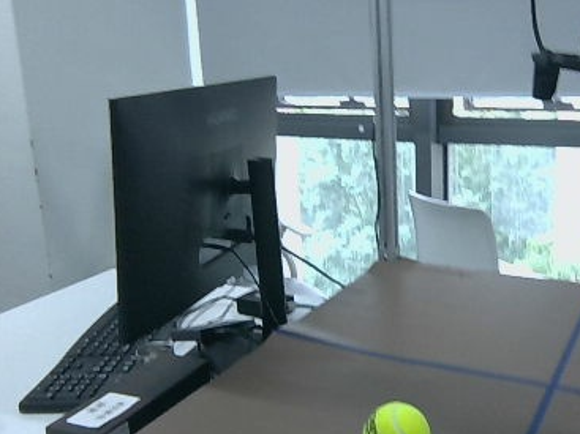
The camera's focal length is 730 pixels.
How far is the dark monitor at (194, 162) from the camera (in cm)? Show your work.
True size ~ 31.1 cm
Opposite edges: (192, 87), (200, 296)
Apparent size = sqrt((200 - 192)**2 + (296 - 87)**2) = 209 px
Depth = focal length * true size / apparent size = 730 * 31.1 / 209 = 108.6 cm
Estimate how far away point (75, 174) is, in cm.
222.4
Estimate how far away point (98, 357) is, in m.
1.174
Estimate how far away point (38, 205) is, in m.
2.112
